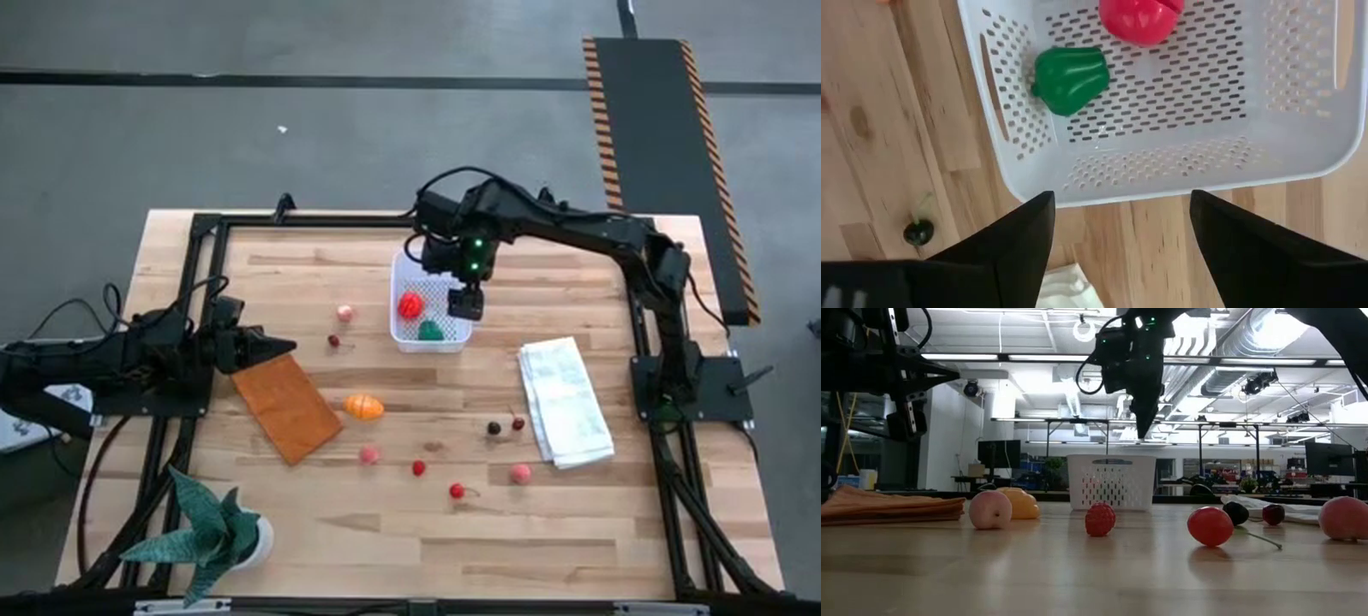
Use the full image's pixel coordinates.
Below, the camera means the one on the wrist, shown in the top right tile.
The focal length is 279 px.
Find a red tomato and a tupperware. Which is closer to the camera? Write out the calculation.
Red tomato: pixel (1139, 20), depth ≈ 17.3 cm
Tupperware: pixel (1163, 163), depth ≈ 20.0 cm
Comparison: 17.3 < 20.0
Closer to the camera: red tomato
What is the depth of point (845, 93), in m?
0.255
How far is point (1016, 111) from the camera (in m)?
0.188
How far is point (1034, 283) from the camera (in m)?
0.083
